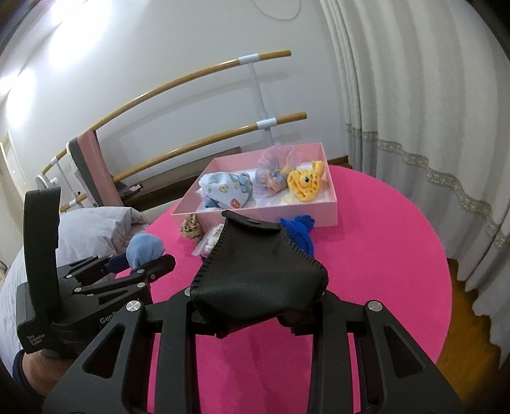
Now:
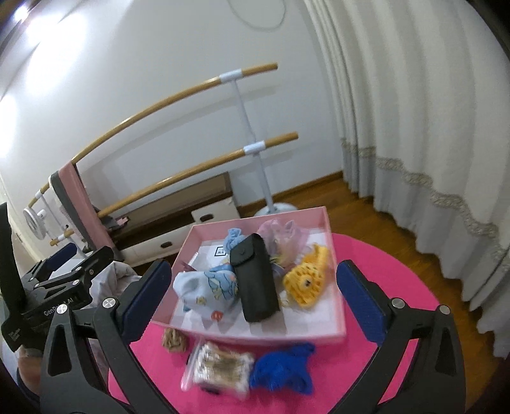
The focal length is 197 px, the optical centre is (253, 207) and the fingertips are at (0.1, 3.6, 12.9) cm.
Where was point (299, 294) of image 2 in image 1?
[300, 189]
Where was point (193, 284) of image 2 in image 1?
[217, 177]
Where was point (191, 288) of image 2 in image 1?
[216, 179]
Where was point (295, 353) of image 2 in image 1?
[298, 220]
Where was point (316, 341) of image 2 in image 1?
[314, 214]
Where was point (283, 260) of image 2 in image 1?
[285, 170]
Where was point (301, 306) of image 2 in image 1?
[302, 200]
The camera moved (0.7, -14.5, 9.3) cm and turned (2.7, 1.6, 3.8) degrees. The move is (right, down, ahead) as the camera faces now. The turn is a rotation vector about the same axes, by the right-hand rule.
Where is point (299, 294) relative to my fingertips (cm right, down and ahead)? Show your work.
Match in image 1: (300, 189)
Lens distortion: too large to triangulate
Estimated depth ~ 25.6 cm
Right of the camera ~ 6.5 cm
Down from the camera ~ 12.3 cm
From the fingertips = (right, down, depth) - fingertips = (6.5, 12.3, 25.6) - (0.1, 3.6, 12.9) = (6.4, 8.7, 12.7) cm
Between the fingers? no
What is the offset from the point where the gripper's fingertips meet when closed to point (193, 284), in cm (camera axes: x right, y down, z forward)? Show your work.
Match in image 1: (217, 177)
Lens distortion: too large to triangulate
Estimated depth ~ 26.0 cm
Right of the camera ~ -8.6 cm
Down from the camera ~ 11.1 cm
From the fingertips = (right, down, depth) - fingertips = (-8.6, 11.1, 26.0) - (0.1, 3.6, 12.9) = (-8.7, 7.5, 13.1) cm
Between the fingers? no
